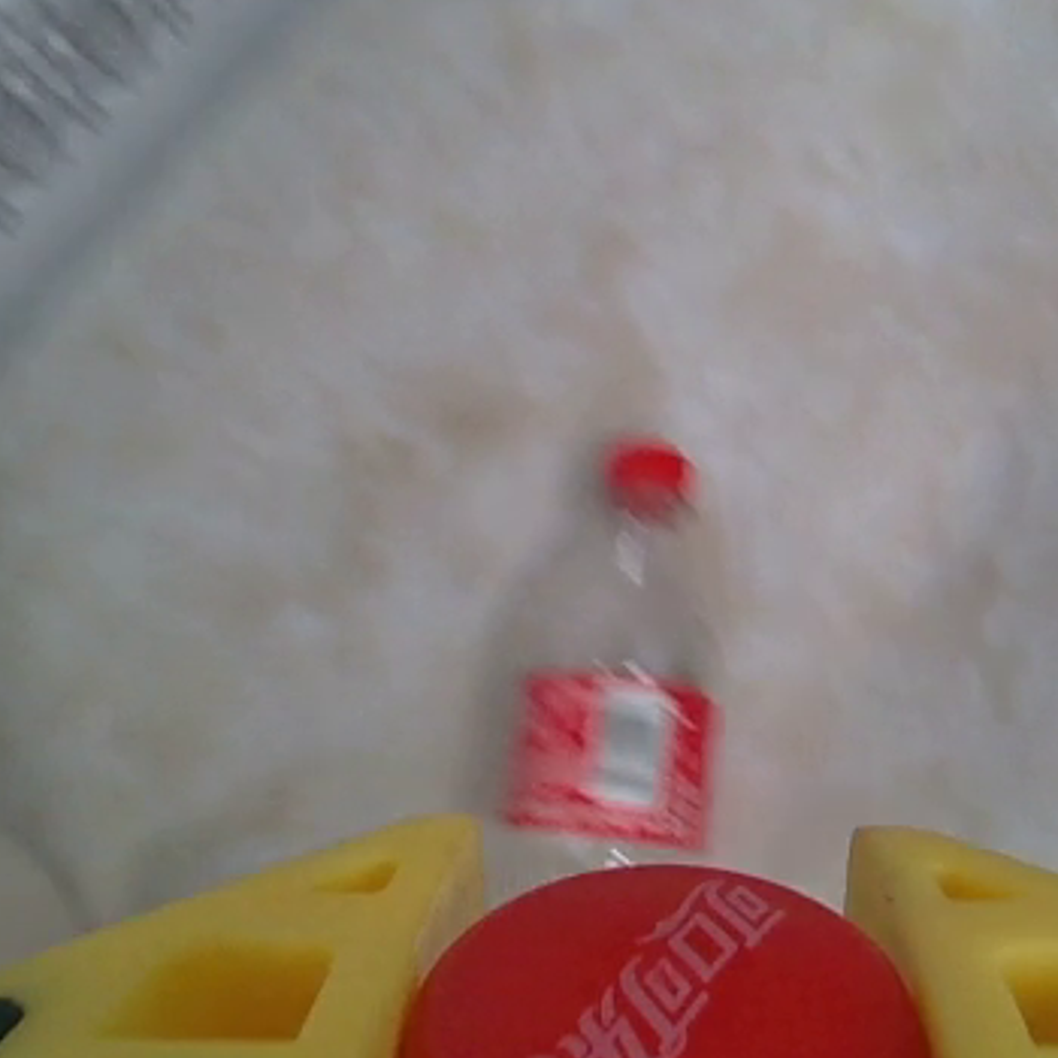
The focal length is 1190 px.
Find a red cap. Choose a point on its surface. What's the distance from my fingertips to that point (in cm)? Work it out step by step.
Where the fingertips would meet: at (667, 882), depth ≈ 9.4 cm
Red cap: at (666, 1029), depth ≈ 6.9 cm
Ahead = object depth - fingertip depth = 6.9 - 9.4 = -2.5 cm
Right of the fingertips ≈ 0.0 cm
Down from the fingertips ≈ -0.1 cm
Total distance = √(ahead² + right² + down²) = √((-2.5)² + 0.0² + (-0.1)²) = 2.5 cm
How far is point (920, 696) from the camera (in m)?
0.39
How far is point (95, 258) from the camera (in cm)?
55.0
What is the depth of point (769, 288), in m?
0.46
